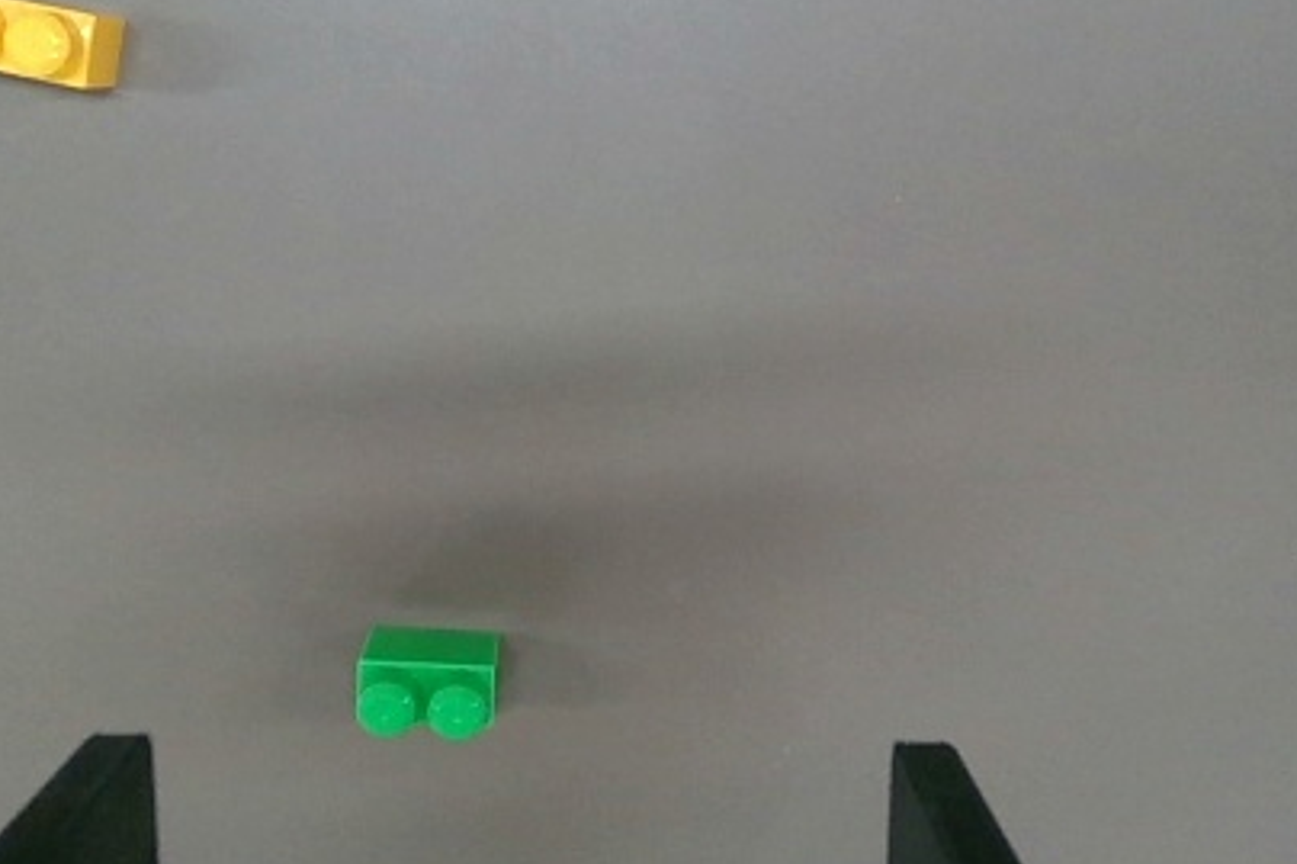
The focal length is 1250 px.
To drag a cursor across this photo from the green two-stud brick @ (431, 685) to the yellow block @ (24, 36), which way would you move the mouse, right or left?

left

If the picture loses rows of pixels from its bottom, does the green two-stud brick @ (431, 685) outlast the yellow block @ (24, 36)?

no

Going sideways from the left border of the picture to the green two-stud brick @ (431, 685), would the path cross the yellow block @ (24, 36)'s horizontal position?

yes

